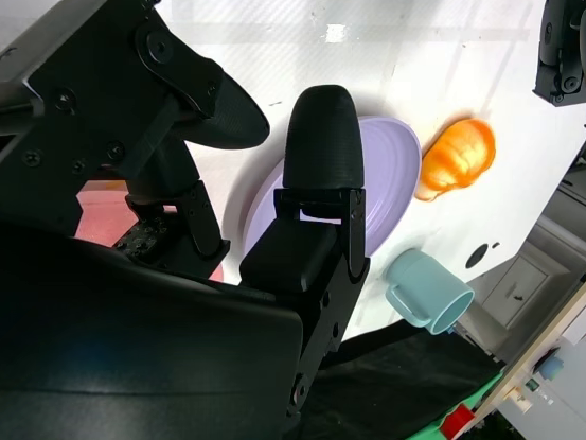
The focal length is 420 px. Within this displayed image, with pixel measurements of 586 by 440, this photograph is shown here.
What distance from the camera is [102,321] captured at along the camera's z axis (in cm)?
5.9

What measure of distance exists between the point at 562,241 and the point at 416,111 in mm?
2080

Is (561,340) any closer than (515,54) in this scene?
No

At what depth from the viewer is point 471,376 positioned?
1.076 metres

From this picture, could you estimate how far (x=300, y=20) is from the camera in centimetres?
27.2

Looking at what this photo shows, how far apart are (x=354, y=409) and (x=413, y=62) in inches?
28.94

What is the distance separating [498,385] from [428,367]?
1446 millimetres

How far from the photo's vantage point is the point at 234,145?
0.380ft

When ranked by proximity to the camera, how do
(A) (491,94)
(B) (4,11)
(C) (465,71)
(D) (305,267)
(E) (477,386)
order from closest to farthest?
1. (D) (305,267)
2. (B) (4,11)
3. (C) (465,71)
4. (A) (491,94)
5. (E) (477,386)

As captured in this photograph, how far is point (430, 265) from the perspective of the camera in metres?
0.544

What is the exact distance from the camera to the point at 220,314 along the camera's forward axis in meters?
0.073

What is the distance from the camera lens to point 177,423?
0.215 feet

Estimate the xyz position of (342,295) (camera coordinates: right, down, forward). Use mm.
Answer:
(15, 22, 123)

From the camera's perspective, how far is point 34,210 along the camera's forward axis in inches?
2.70

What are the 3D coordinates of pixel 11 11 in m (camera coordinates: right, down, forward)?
(-0.125, -0.093, 0.190)

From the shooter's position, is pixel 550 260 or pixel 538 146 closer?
pixel 538 146

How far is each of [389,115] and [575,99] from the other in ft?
0.535

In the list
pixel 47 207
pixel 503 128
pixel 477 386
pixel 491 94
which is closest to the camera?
pixel 47 207

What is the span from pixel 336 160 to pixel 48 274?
0.289 ft

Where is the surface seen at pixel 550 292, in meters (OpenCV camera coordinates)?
(1.272, 0.356, 1.991)

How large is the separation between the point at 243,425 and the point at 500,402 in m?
2.754

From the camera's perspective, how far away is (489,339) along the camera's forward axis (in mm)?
2170

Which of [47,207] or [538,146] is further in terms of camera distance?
[538,146]
